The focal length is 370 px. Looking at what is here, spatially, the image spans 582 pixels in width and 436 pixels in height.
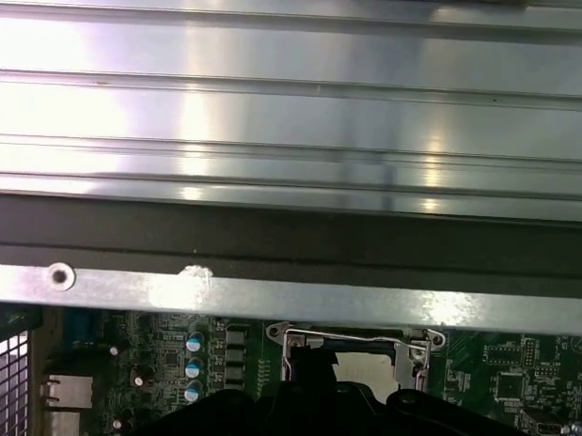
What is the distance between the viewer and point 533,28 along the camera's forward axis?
0.707 feet

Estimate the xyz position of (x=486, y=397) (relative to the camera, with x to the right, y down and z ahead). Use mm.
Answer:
(117, 107, 219)

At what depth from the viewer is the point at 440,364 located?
0.218m

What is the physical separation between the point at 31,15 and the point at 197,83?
0.332ft

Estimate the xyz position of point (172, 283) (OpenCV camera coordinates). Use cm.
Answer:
(-2.0, 1.1, 6.3)

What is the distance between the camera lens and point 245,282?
63 mm

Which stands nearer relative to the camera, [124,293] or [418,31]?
[124,293]

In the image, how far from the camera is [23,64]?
8.38 inches

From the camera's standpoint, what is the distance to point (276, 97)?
221 millimetres

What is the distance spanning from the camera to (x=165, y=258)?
63 mm

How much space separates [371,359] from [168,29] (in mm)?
223

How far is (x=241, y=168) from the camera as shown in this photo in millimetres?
225

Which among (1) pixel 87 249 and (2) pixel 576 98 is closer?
(1) pixel 87 249

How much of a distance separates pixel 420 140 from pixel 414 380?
0.140 meters

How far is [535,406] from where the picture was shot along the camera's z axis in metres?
0.219

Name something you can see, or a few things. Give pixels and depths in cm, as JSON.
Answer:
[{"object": "chip", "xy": [367, 367], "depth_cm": 20.9}]
